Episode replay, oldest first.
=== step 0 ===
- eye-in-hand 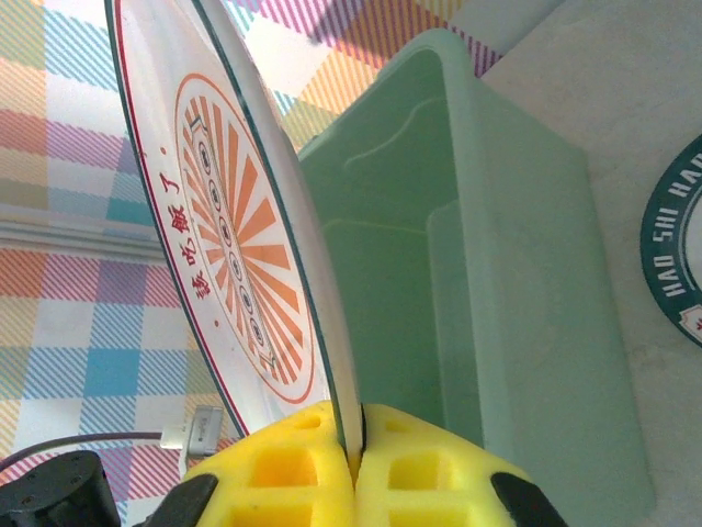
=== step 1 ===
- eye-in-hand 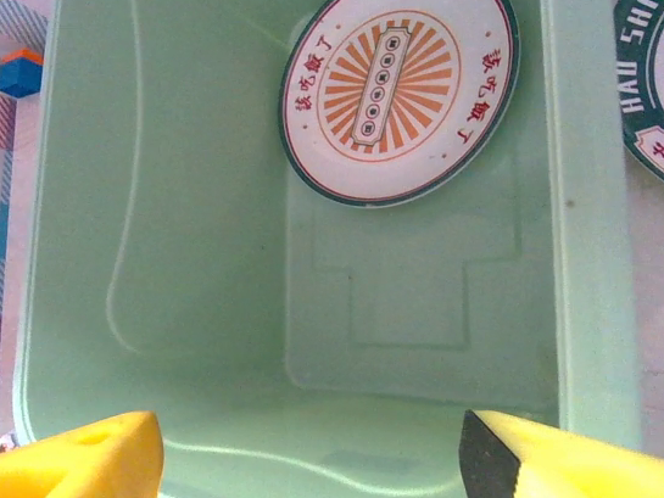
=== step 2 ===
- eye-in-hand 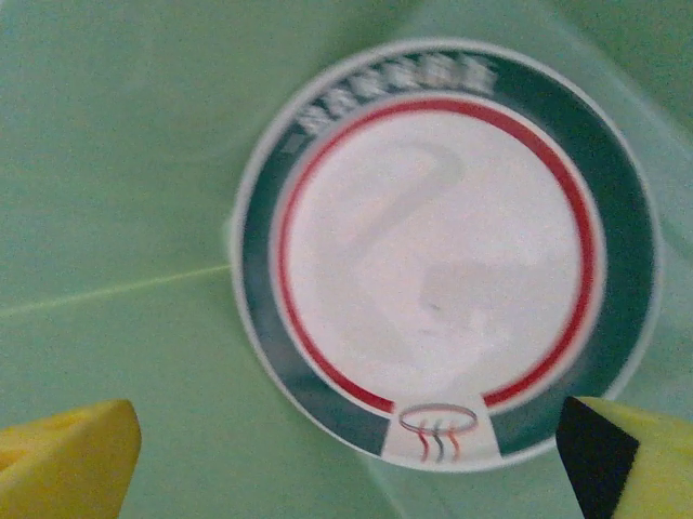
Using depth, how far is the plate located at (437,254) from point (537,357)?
Best guess: 59 mm.
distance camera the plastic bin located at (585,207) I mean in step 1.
About 107 mm from the camera.
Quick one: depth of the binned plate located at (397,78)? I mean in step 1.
345 mm, roughly.
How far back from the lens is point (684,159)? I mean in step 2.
Point (684,159) sits about 157 mm away.
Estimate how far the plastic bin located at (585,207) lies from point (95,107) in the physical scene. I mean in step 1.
Approximately 253 mm.
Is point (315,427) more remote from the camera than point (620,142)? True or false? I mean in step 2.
True.
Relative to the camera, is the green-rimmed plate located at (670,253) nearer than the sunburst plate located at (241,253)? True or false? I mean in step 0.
False.
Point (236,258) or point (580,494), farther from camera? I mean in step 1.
That's point (236,258).
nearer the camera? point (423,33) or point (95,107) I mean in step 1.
It looks like point (95,107) is nearer.
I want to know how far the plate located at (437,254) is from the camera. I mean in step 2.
188 mm or so.
